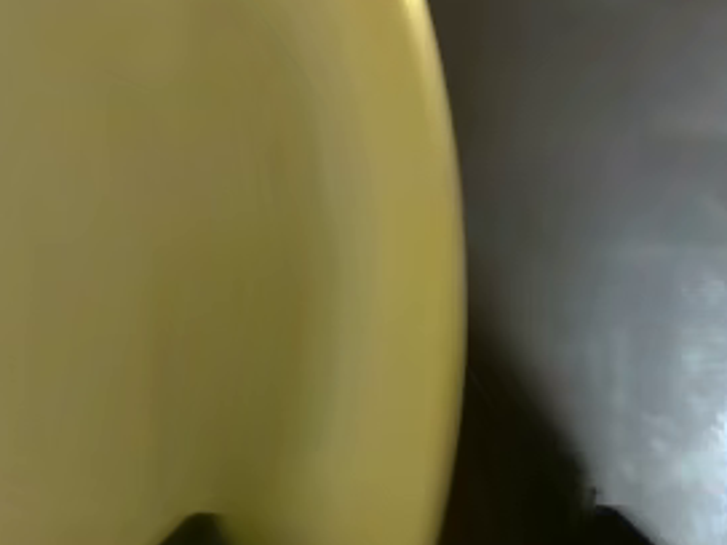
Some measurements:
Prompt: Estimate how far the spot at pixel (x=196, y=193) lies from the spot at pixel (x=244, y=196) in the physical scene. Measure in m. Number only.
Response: 0.005

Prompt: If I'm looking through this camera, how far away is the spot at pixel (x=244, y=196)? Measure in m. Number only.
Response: 0.089

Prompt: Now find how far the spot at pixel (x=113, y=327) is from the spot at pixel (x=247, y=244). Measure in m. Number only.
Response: 0.017

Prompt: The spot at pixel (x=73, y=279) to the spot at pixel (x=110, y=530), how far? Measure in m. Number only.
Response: 0.029

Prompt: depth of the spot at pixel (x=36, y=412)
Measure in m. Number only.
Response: 0.096

